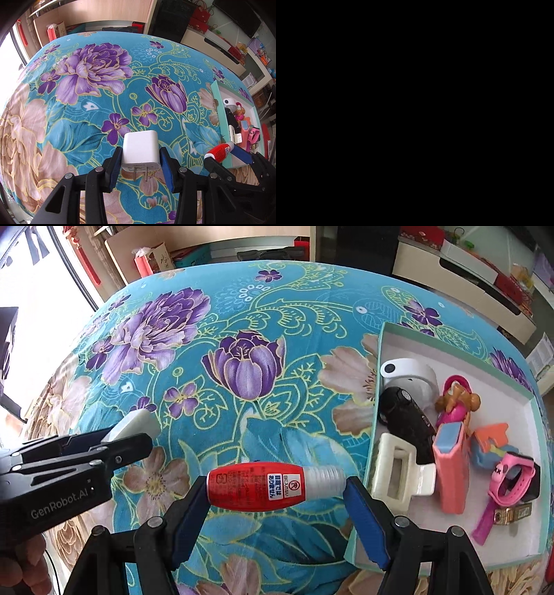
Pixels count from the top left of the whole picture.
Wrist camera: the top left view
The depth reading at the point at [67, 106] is fifteen centimetres.
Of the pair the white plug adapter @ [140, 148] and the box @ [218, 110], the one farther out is the box.
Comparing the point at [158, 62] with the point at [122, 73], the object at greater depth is the point at [158, 62].
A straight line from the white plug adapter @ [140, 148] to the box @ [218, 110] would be twenty-two centimetres long.
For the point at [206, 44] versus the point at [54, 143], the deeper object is the point at [206, 44].
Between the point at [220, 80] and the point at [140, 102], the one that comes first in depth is the point at [140, 102].
